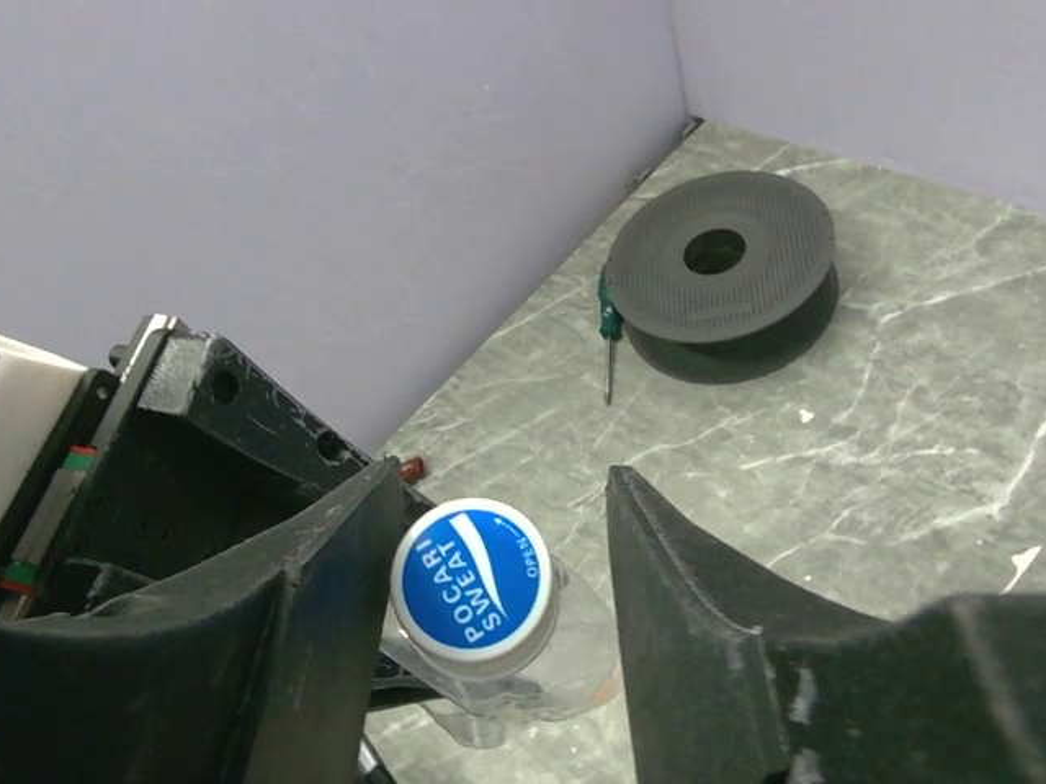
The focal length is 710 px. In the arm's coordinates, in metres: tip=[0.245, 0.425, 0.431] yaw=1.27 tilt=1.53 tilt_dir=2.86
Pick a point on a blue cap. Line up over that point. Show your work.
Blue cap: at (473, 575)
Spot straight below the gripper: (778, 779)
Offset right in the image ~ -0.001 m
Offset up in the image ~ -0.025 m (measured parallel to the ground, though from here the point appears above the landing spot)
Image right, in the arm's axes = (cos(yaw), sin(yaw)) = (cos(1.27), sin(1.27)) = (0.296, 0.955)
Image up, in the arm's axes = (-sin(yaw), cos(yaw)) = (-0.955, 0.296)
Move = offset right * image right + offset up * image up = -0.001 * (0.296, 0.955) + (-0.025) * (-0.955, 0.296) = (0.024, -0.008) m
New position = tip + move = (0.245, 0.425) + (0.024, -0.008) = (0.269, 0.417) m
Distance to move = sqrt(0.024**2 + (-0.008)**2) = 0.025 m
Lined up already (within 0.02 m)? 0.025 >= 0.02, so no
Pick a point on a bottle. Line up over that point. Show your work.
Bottle: at (497, 624)
Spot straight below the gripper: (778, 779)
Offset right in the image ~ 0.003 m
Offset up in the image ~ -0.034 m (measured parallel to the ground, though from here the point appears above the landing spot)
Image right, in the arm's axes = (cos(yaw), sin(yaw)) = (cos(1.27), sin(1.27)) = (0.296, 0.955)
Image up, in the arm's axes = (-sin(yaw), cos(yaw)) = (-0.955, 0.296)
Move = offset right * image right + offset up * image up = 0.003 * (0.296, 0.955) + (-0.034) * (-0.955, 0.296) = (0.033, -0.007) m
New position = tip + move = (0.245, 0.425) + (0.033, -0.007) = (0.278, 0.418) m
Distance to move = sqrt(0.033**2 + (-0.007)**2) = 0.034 m
Lined up already (within 0.02 m)? 0.034 >= 0.02, so no
